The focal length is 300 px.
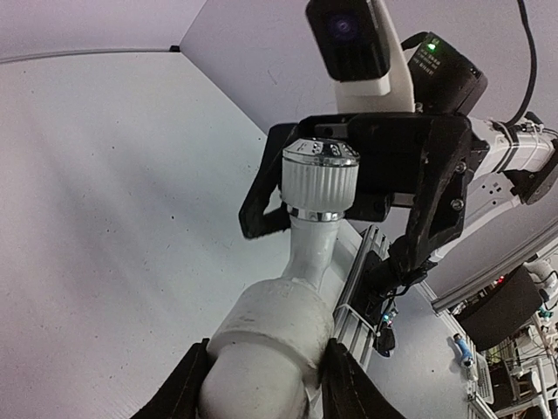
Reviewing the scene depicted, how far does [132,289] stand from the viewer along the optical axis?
30.1cm

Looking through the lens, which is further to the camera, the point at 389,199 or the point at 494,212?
the point at 494,212

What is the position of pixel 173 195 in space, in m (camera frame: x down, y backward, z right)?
(-0.014, -0.425, -0.145)

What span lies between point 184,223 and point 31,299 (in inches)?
9.09

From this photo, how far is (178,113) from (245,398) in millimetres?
574

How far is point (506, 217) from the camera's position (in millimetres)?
554

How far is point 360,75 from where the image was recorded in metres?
0.152

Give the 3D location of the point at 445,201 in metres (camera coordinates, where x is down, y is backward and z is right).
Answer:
(-0.002, -0.144, 0.096)

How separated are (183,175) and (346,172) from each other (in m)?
0.384

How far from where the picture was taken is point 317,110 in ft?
2.238

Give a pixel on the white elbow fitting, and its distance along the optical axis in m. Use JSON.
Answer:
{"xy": [266, 350], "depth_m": 0.074}

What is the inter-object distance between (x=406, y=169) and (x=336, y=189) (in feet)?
0.224

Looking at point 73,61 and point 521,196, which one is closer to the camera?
point 521,196

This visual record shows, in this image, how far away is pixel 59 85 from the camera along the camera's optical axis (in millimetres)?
395

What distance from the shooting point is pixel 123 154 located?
0.406 meters

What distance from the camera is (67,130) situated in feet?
1.183

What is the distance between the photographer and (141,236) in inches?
13.78

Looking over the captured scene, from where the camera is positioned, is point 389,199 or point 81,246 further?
point 81,246
